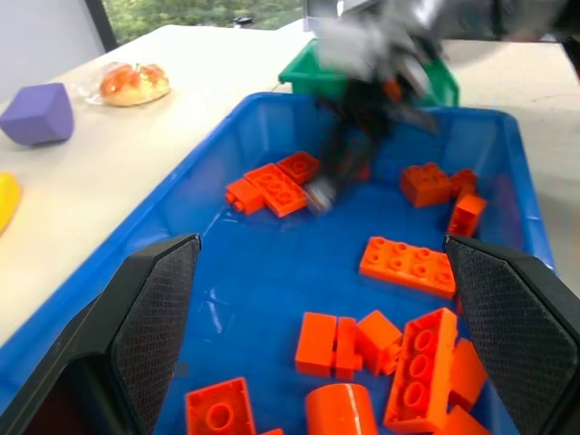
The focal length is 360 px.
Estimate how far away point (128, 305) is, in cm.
6.3
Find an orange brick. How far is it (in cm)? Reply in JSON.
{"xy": [379, 335], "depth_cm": 17.9}
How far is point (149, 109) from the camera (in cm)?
48.1
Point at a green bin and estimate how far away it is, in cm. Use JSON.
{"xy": [309, 79], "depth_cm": 32.1}
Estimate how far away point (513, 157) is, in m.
0.235
